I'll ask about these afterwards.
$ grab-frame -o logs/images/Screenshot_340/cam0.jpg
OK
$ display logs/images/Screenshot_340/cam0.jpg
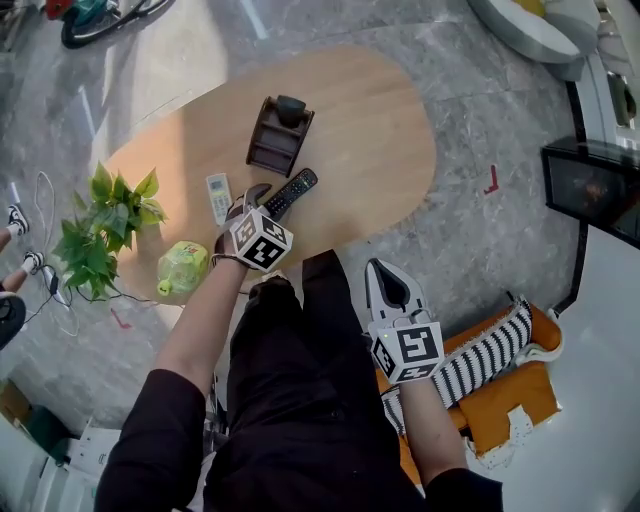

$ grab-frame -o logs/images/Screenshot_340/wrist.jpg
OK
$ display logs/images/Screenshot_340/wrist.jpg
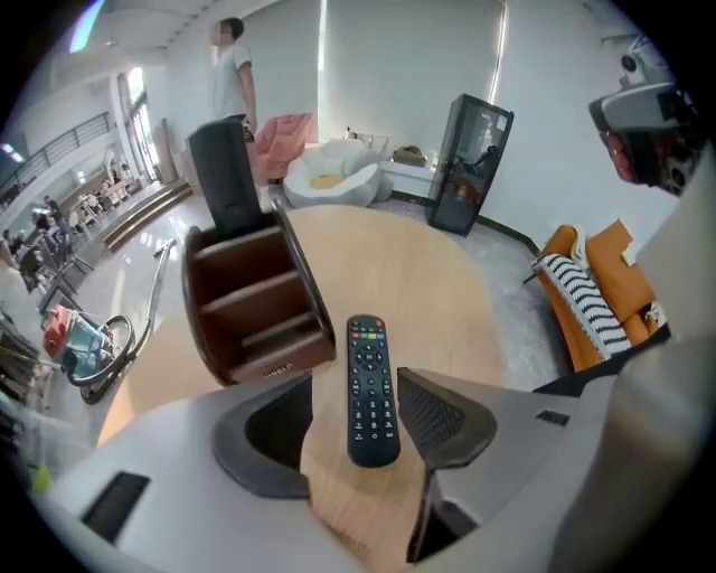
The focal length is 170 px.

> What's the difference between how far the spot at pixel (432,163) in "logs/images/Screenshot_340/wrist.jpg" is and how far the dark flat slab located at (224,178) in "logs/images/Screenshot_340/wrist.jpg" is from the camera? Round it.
134 cm.
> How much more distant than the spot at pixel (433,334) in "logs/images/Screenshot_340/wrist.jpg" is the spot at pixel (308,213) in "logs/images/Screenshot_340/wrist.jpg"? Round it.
19 cm.
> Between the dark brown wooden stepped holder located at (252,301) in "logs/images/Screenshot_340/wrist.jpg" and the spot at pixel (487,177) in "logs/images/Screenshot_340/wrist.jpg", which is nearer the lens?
The dark brown wooden stepped holder located at (252,301) in "logs/images/Screenshot_340/wrist.jpg".
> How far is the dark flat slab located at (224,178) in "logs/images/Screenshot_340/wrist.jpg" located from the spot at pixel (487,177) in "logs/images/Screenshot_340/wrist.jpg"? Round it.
159 cm.
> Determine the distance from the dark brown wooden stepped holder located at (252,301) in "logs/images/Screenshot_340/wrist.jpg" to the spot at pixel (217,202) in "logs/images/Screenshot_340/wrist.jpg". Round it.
10 cm.
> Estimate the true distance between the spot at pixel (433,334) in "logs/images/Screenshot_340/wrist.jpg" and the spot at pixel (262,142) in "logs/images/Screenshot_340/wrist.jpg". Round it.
243 cm.
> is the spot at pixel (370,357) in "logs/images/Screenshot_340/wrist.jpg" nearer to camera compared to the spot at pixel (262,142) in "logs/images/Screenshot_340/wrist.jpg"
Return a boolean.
True
